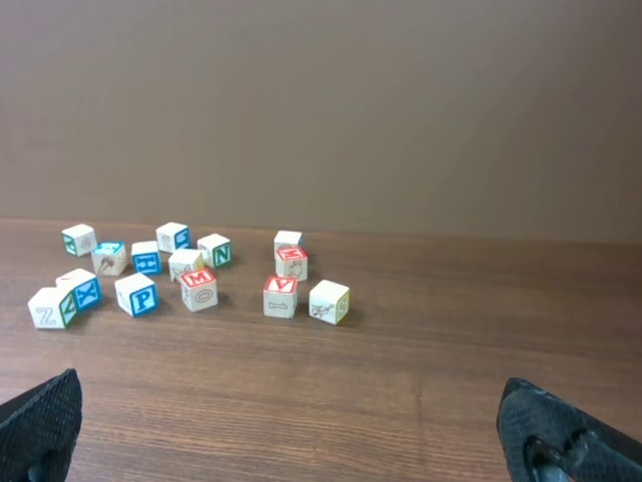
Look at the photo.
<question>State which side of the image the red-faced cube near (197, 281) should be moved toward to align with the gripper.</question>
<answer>right</answer>
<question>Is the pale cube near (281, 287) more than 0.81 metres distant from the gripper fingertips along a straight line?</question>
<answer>nope</answer>
